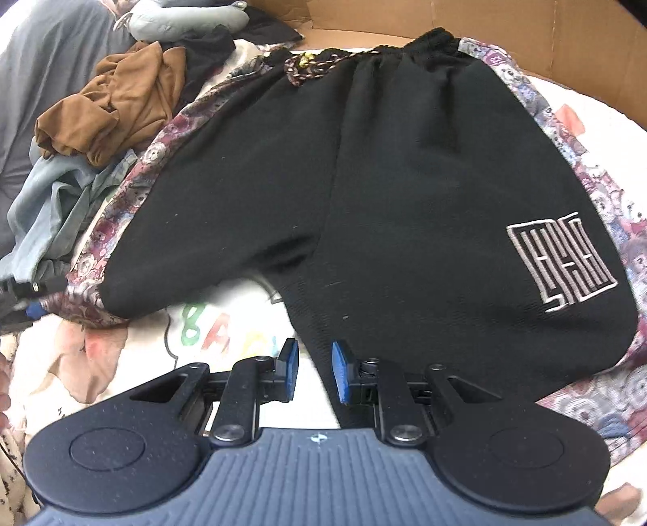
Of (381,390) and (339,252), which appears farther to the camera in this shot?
(339,252)

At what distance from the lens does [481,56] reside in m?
0.28

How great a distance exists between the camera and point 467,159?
25.8 cm

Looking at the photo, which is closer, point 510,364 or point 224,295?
point 510,364

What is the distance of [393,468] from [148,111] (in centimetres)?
55.3

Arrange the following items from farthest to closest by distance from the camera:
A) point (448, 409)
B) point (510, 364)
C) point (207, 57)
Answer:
point (207, 57)
point (510, 364)
point (448, 409)

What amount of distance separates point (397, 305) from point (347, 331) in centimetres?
4.2

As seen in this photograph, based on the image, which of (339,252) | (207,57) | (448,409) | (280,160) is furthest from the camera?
(207,57)

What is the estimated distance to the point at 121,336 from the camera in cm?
29.6

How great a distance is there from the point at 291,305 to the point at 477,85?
13.47 inches

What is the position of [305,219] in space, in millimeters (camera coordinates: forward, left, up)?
(270, 15, 50)

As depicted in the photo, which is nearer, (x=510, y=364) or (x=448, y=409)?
(x=448, y=409)

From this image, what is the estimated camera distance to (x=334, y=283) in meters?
0.24

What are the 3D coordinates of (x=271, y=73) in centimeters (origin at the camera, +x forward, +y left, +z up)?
(38.2, 7.7, 30.9)

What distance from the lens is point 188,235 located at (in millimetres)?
304

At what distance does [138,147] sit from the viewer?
1.322ft

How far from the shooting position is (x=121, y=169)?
1.274 feet

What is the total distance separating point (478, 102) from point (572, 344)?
0.924 feet

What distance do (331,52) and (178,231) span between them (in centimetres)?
33.4

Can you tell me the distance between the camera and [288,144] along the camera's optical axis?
0.31 metres

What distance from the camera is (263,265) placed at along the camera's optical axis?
0.26 meters

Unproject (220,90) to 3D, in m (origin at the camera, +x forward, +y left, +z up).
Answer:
(0.375, 0.153, 0.279)
